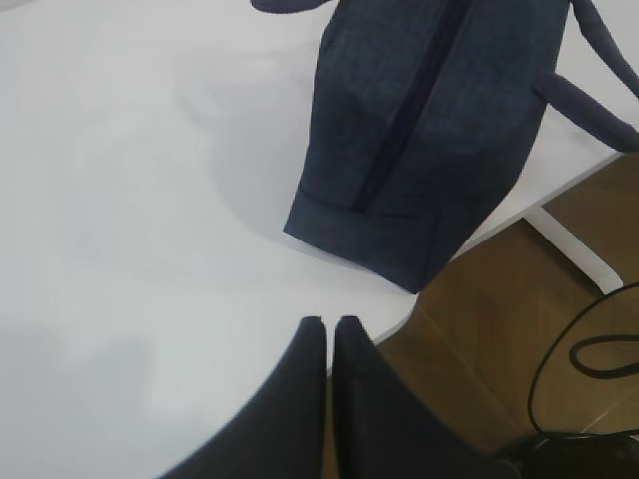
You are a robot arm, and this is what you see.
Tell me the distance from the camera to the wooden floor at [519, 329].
98.9 cm.

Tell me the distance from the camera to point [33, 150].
40.9 cm.

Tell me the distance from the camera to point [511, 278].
104.9 cm.

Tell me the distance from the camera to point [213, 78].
45.2 cm.

